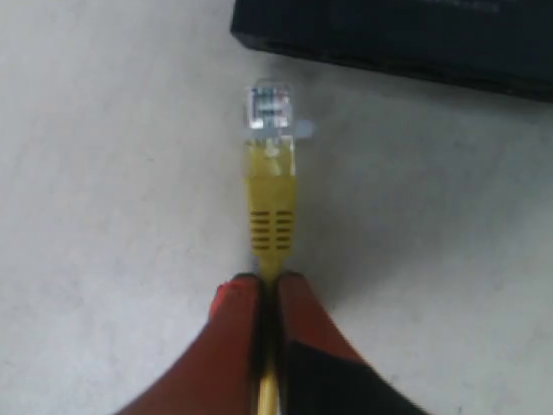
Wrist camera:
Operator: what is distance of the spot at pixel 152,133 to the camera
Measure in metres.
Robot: 0.124 m
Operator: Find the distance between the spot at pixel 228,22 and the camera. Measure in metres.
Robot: 0.119 m
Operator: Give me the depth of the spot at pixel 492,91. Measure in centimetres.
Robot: 11.6 cm
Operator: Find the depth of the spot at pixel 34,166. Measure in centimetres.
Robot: 12.8 cm
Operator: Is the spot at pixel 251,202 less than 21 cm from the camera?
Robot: yes
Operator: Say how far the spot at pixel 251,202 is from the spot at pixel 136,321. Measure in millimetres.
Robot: 50 mm
